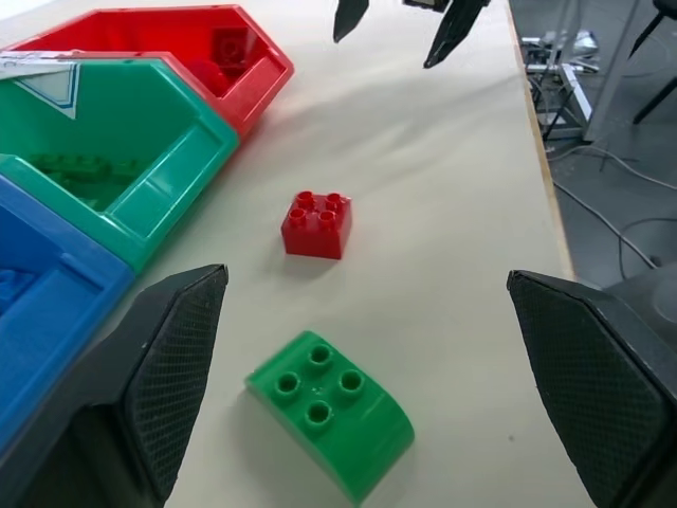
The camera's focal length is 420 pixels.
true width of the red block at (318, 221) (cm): 3.5
